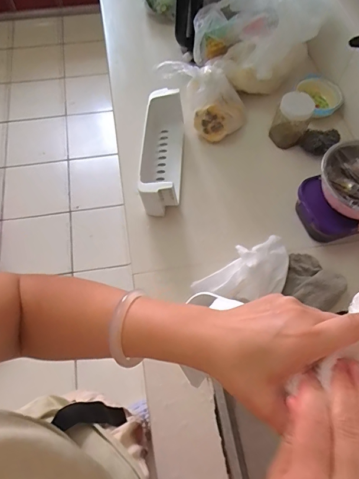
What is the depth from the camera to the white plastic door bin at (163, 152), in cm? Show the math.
Edge pixels: (165, 88), (157, 216)
Actual size parallel to the image plane ≈ 27.0 cm
Size in the image = √((165 - 157)² + (216 - 88)²) = 128 px
Focal length ≈ 360 px
Distance from the camera = focal length · actual size / size in the image = 360 · 27.0 / 128 = 75.9 cm
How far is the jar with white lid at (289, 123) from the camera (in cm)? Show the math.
Edge pixels: (303, 92), (279, 148)
Actual size parallel to the image plane ≈ 13.3 cm
Size in the image = √((303 - 279)² + (148 - 92)²) = 61 px
Distance from the camera = focal length · actual size / size in the image = 360 · 13.3 / 61 = 78.5 cm
